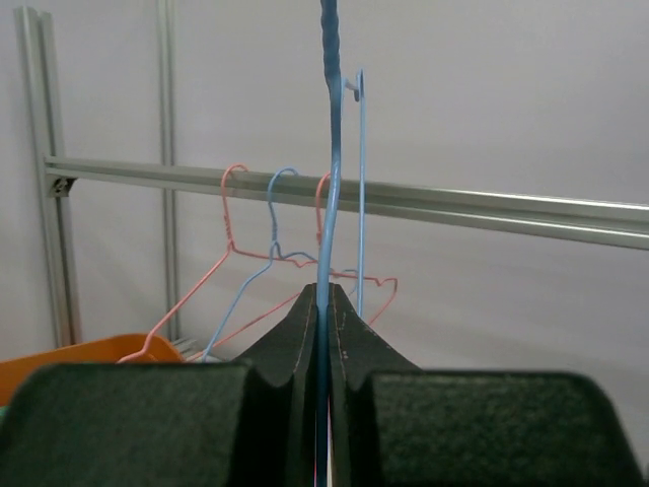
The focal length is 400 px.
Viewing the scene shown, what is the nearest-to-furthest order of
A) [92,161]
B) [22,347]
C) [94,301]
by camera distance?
[92,161], [22,347], [94,301]

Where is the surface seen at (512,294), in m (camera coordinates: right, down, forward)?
(0.316, 0.078, 0.665)

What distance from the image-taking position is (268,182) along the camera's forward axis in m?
0.430

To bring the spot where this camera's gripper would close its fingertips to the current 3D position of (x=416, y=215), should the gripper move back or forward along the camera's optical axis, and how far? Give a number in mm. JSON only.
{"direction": "forward", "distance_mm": 211}

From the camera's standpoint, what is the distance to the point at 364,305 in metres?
0.811

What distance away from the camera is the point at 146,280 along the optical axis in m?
1.037

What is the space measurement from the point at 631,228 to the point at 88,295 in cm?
99.8

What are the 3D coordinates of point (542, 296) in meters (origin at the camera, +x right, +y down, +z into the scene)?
(0.355, 0.079, 0.644)

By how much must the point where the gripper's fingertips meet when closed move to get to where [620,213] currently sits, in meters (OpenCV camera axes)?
(0.218, -0.043, 0.138)

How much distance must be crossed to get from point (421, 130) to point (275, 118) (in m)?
0.312

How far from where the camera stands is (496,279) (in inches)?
26.55

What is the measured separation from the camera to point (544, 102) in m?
0.592

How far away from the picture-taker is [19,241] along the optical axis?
753 millimetres

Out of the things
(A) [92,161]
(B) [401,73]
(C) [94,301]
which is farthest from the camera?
(C) [94,301]

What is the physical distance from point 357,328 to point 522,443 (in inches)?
2.78

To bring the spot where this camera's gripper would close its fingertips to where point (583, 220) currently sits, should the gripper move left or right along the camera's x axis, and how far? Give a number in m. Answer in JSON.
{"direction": "right", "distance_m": 0.198}

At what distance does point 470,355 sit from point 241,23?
0.805 metres

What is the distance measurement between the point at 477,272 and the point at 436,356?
0.602ft

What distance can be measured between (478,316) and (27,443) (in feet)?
2.424

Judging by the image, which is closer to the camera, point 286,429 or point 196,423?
point 196,423

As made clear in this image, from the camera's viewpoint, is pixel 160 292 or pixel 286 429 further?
pixel 160 292

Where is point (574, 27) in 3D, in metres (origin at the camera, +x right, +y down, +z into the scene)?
(0.355, -0.314, 0.558)

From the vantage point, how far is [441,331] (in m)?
0.738

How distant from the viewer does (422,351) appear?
2.505 ft

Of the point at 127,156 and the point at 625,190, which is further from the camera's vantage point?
the point at 127,156

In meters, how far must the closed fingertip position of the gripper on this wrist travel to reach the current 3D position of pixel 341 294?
0.019

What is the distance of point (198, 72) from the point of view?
905 mm
